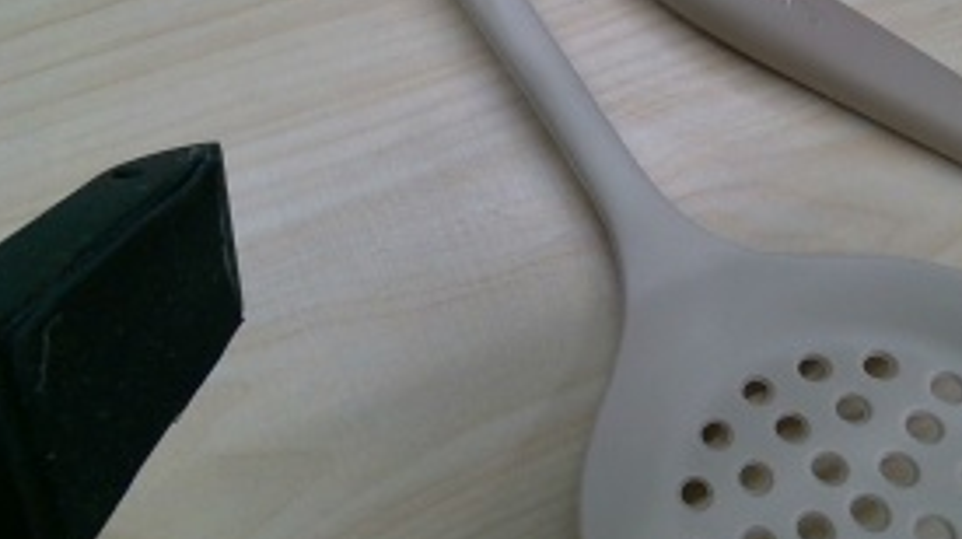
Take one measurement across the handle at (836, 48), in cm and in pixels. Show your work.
Real size: about 2.1 cm
Endpoints: (814, 90), (855, 13)
Size in pixels = sqrt((855 - 814)^2 + (90 - 13)^2) = 87 px
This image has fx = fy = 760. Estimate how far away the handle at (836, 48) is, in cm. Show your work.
Depth = focal length * real size / size in pixels = 760 * 2.1 / 87 = 18.3 cm
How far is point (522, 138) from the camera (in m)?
0.189
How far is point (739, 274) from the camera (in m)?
0.167
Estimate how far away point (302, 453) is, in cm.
16.2
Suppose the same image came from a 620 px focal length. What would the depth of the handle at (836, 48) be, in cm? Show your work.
Depth = focal length * real size / size in pixels = 620 * 2.1 / 87 = 15.0 cm
